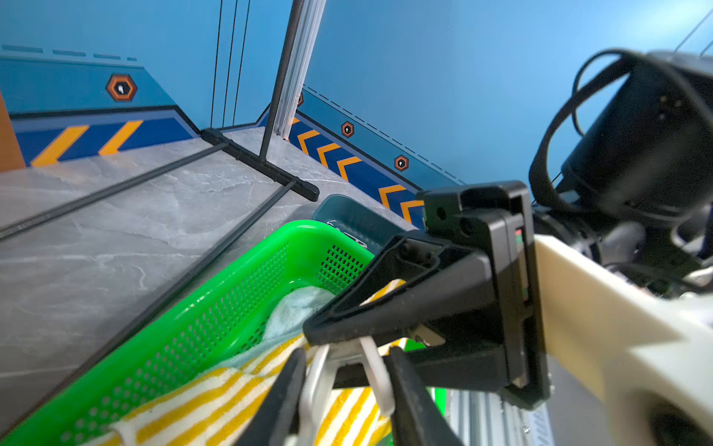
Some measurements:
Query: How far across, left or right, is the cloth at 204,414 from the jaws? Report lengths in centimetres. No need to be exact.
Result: left: 11 cm
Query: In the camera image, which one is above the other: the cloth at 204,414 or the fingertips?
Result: the fingertips
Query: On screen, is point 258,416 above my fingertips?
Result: no
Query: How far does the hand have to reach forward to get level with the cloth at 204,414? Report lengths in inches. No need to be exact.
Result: 2 in
